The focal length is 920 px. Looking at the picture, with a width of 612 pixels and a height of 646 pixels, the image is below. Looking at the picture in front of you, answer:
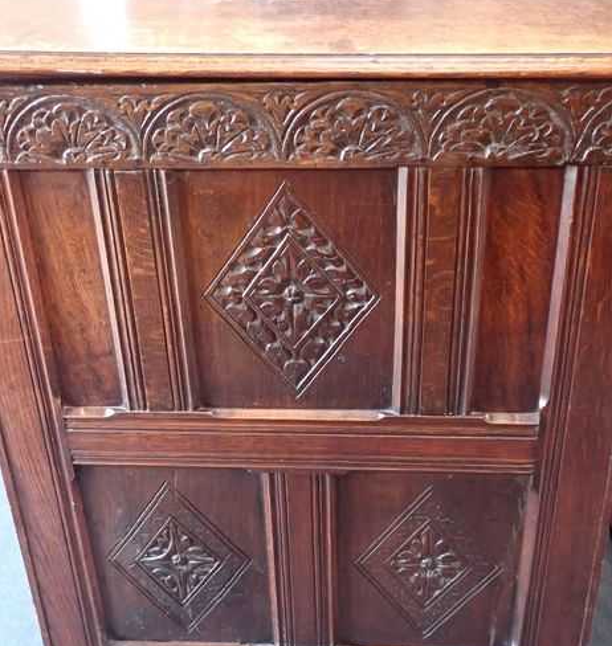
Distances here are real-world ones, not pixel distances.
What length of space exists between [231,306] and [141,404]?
0.58 ft

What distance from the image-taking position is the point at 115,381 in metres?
1.12

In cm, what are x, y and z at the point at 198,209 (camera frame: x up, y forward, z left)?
(12, 99, 12)

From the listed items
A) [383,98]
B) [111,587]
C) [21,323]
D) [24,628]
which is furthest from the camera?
[24,628]

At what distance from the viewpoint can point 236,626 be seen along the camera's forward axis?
129 centimetres

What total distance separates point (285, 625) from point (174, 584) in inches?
6.4

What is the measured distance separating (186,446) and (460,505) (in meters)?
0.35

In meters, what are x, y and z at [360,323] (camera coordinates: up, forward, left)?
(0.00, 1.05, -0.06)

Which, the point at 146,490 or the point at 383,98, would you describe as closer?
the point at 383,98

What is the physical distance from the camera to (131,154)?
949 mm

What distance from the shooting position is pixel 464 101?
900 millimetres

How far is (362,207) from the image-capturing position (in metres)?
0.98

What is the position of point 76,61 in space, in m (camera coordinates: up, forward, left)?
(0.25, 0.89, 0.22)

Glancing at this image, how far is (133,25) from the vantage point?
1.00 metres

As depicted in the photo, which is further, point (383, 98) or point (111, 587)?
point (111, 587)

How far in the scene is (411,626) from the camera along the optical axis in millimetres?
1263

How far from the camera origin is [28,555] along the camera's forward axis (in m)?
1.21

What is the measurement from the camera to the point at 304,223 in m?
0.99

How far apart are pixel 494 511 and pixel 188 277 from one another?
0.49 metres

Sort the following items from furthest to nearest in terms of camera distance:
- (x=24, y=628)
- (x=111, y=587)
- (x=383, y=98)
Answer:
(x=24, y=628)
(x=111, y=587)
(x=383, y=98)

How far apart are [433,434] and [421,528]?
0.51ft

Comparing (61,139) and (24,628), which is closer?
(61,139)

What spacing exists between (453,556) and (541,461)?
191 millimetres
